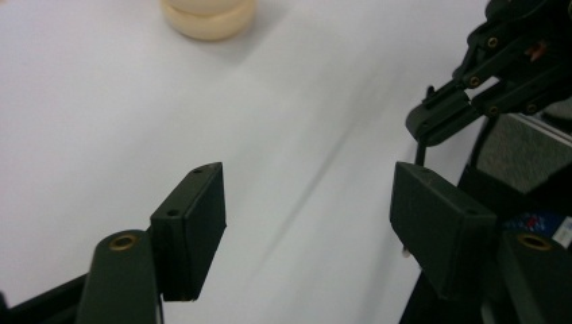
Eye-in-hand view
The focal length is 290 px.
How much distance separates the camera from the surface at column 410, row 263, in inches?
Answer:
9.8
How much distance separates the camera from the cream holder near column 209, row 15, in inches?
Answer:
11.4
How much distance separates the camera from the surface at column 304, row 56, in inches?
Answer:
12.7
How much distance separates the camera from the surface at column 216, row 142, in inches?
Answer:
10.9
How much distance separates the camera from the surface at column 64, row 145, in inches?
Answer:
10.4
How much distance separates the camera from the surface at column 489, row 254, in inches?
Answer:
2.7
